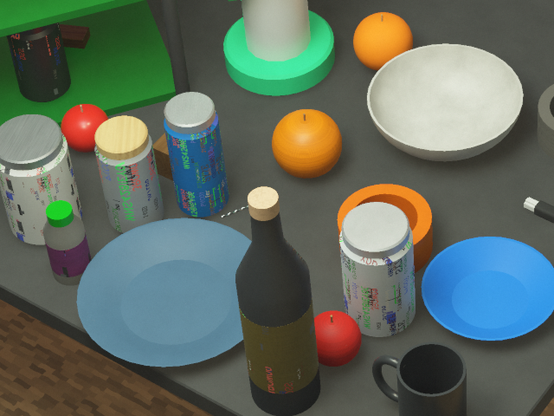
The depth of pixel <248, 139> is 2.34 meters.
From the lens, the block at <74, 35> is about 2.46 meters away.
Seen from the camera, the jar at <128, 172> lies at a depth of 2.16 meters.
